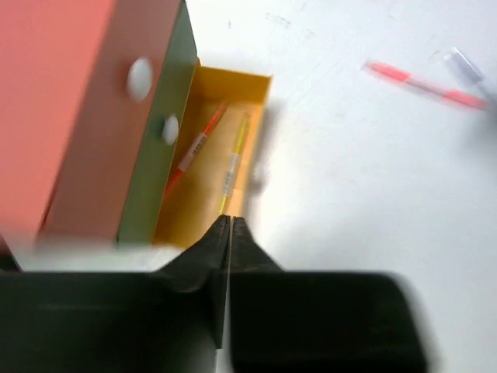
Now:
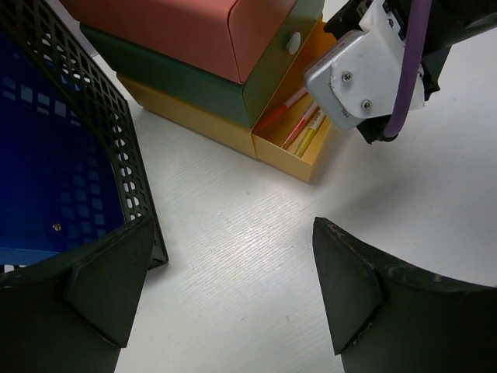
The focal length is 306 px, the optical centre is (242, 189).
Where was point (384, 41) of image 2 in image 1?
moved
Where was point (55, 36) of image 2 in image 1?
out of view
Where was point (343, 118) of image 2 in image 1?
moved
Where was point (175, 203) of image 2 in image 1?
hidden
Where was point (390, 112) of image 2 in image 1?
moved
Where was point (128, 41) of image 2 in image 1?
out of view
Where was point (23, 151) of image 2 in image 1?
out of view
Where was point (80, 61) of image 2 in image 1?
out of view
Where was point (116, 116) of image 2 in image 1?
out of view
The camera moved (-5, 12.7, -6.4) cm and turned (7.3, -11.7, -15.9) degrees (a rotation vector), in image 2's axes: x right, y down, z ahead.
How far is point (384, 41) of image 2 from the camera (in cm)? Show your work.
Same point in image 1: it moved, so can't triangulate
Depth ≈ 16.2 cm
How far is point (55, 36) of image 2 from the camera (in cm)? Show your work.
Same point in image 1: out of view, so can't triangulate
Depth ≈ 29.9 cm
